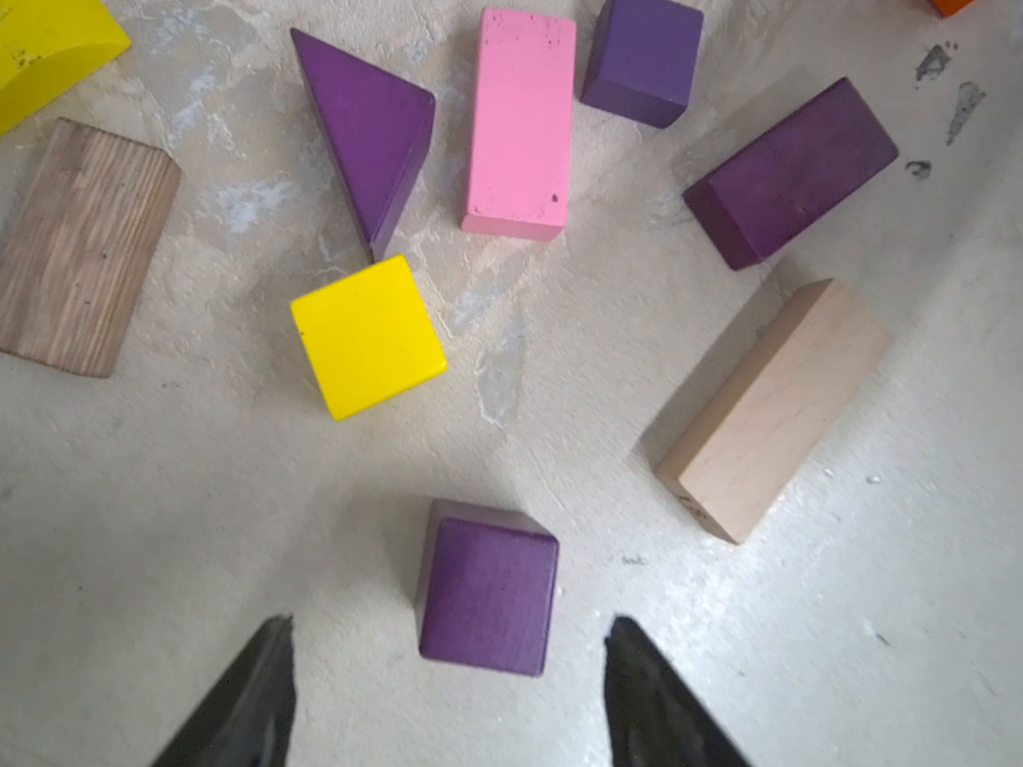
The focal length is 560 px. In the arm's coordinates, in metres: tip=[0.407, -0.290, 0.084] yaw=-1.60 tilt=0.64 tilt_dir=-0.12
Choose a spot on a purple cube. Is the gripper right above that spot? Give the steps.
Purple cube: pixel (488, 594)
Going straight down, the gripper lands at: (442, 584)
Error right in the picture ≈ 0.011 m
Error up in the picture ≈ -0.002 m
Picture right, in the arm's axes = (cos(yaw), sin(yaw)) = (cos(-1.60), sin(-1.60)) = (-0.029, -1.000)
Picture up, in the arm's axes = (-sin(yaw), cos(yaw)) = (1.000, -0.029)
Move = error right × picture right + error up × picture up = 0.011 × (-0.029, -1.000) + (-0.002) × (1.000, -0.029) = (-0.002, -0.011) m
Target = tip + move = (0.407, -0.290) + (-0.002, -0.011) = (0.405, -0.301) m
Distance to move = √((-0.002)² + (-0.011)²) = 0.011 m
Lined up (within 0.02 m)? 0.011 < 0.02, so yes
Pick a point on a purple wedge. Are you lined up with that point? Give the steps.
Purple wedge: pixel (371, 130)
Going straight down, the gripper lands at: (442, 584)
Error right in the picture ≈ -0.018 m
Error up in the picture ≈ 0.103 m
Picture right, in the arm's axes = (cos(yaw), sin(yaw)) = (cos(-1.60), sin(-1.60)) = (-0.029, -1.000)
Picture up, in the arm's axes = (-sin(yaw), cos(yaw)) = (1.000, -0.029)
Move = error right × picture right + error up × picture up = -0.018 × (-0.029, -1.000) + 0.103 × (1.000, -0.029) = (0.104, 0.015) m
Target = tip + move = (0.407, -0.290) + (0.104, 0.015) = (0.511, -0.275) m
Distance to move = √(0.104² + 0.015²) = 0.105 m
Lined up (within 0.02 m)? 0.105 ≥ 0.02, so no
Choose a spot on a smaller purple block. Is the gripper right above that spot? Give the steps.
Smaller purple block: pixel (640, 52)
Going straight down, the gripper lands at: (442, 584)
Error right in the picture ≈ 0.060 m
Error up in the picture ≈ 0.137 m
Picture right, in the arm's axes = (cos(yaw), sin(yaw)) = (cos(-1.60), sin(-1.60)) = (-0.029, -1.000)
Picture up, in the arm's axes = (-sin(yaw), cos(yaw)) = (1.000, -0.029)
Move = error right × picture right + error up × picture up = 0.060 × (-0.029, -1.000) + 0.137 × (1.000, -0.029) = (0.135, -0.064) m
Target = tip + move = (0.407, -0.290) + (0.135, -0.064) = (0.542, -0.354) m
Distance to move = √(0.135² + (-0.064)²) = 0.149 m
Lined up (within 0.02 m)? 0.149 ≥ 0.02, so no
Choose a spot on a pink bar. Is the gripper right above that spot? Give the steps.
Pink bar: pixel (519, 123)
Going straight down, the gripper lands at: (442, 584)
Error right in the picture ≈ 0.023 m
Error up in the picture ≈ 0.114 m
Picture right, in the arm's axes = (cos(yaw), sin(yaw)) = (cos(-1.60), sin(-1.60)) = (-0.029, -1.000)
Picture up, in the arm's axes = (-sin(yaw), cos(yaw)) = (1.000, -0.029)
Move = error right × picture right + error up × picture up = 0.023 × (-0.029, -1.000) + 0.114 × (1.000, -0.029) = (0.113, -0.026) m
Target = tip + move = (0.407, -0.290) + (0.113, -0.026) = (0.520, -0.316) m
Distance to move = √(0.113² + (-0.026)²) = 0.116 m
Lined up (within 0.02 m)? 0.116 ≥ 0.02, so no
